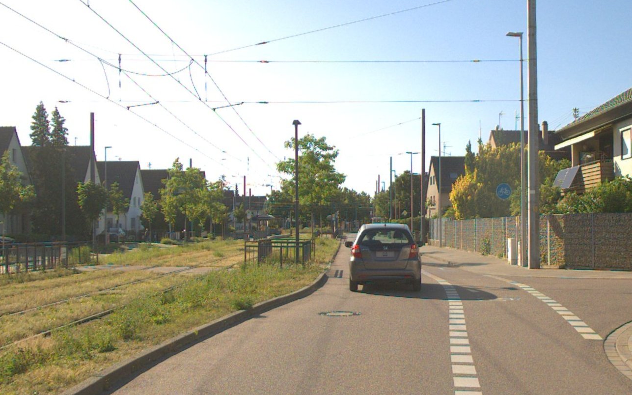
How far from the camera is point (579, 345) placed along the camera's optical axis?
32.8ft

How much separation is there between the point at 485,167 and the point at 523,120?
23.6 meters

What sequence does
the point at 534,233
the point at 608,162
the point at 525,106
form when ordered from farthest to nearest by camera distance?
the point at 608,162
the point at 525,106
the point at 534,233

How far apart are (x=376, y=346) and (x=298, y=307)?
15.6 ft

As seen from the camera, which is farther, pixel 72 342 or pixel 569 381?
pixel 72 342

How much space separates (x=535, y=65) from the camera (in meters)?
28.8

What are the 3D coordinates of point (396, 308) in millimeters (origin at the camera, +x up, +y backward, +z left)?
(-1935, -14430, -1470)

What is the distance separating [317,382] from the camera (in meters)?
7.75

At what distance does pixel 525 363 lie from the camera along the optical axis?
8720 mm

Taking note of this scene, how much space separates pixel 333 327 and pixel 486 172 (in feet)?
144

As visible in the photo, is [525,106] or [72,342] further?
[525,106]

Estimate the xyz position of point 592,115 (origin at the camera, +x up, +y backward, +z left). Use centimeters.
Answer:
(368, -3631, -1293)

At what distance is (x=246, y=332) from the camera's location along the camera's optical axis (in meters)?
11.4

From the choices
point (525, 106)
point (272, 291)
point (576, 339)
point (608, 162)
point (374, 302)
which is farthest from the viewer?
point (608, 162)

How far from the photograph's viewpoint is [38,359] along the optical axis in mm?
8636

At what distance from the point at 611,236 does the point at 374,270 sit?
40.8 feet

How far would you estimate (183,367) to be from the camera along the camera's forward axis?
851 cm

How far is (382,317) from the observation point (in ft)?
42.6

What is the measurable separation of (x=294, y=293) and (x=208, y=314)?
413cm

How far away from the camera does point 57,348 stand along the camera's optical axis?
9.60 meters

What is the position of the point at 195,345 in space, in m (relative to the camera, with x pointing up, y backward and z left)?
(-1.77, -10.07, 1.51)

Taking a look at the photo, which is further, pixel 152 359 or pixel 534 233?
pixel 534 233

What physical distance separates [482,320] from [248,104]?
18.3 meters
